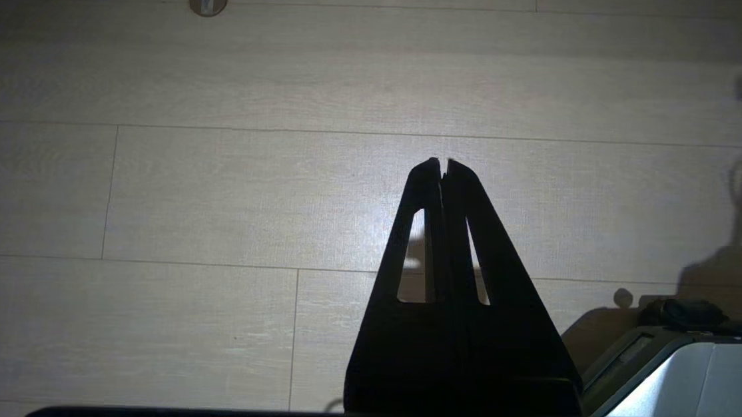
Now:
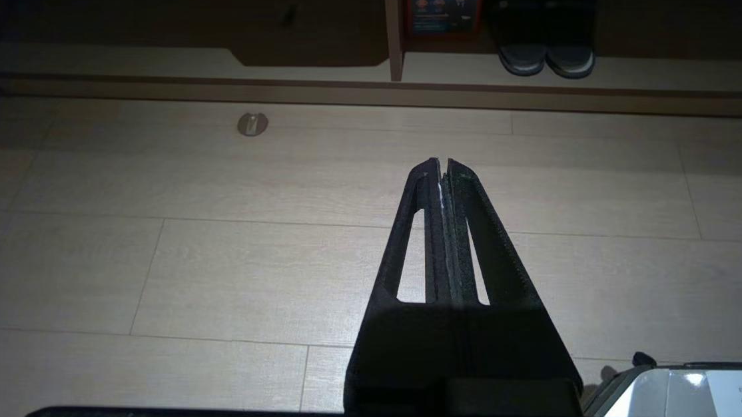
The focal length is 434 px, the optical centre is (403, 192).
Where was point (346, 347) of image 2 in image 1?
[339, 270]
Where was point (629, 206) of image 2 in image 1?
[670, 106]
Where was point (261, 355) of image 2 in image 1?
[247, 279]
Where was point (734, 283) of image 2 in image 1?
out of view
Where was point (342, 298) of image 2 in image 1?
[332, 217]
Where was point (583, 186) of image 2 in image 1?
[618, 81]
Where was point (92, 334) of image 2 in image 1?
[61, 258]
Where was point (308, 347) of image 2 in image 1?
[297, 271]
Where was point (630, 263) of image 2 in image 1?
[662, 175]
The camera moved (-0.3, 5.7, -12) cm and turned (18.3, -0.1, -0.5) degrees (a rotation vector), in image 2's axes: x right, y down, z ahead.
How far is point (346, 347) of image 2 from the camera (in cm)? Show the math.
Same point in image 1: (339, 270)
Lens distortion: small
With the camera's turn undone = (339, 270) rotated by (-18.3, 0.1, 0.5) degrees = (331, 427)
Shift in y = 427 - 347 = 80 px
Pixels from centre = 427 - 192 = 235 px
Depth = (focal length * move down - pixels from centre * move ahead) / shift = (434 * 5.7 - 235 * (-12)) / 80 = (2473.8 - (-2820)) / 80 = 5293.8 / 80 = 66.2 cm
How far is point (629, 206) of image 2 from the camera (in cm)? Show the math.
Same point in image 1: (670, 106)
Lens distortion: small
With the camera's turn undone = (670, 106) rotated by (-18.3, 0.1, 0.5) degrees = (668, 248)
Shift in y = 248 - 206 = 42 px
Pixels from centre = 248 - 192 = 56 px
Depth = (focal length * move down - pixels from centre * move ahead) / shift = (434 * 5.7 - 56 * (-12)) / 42 = (2473.8 - (-672)) / 42 = 3145.8 / 42 = 74.9 cm
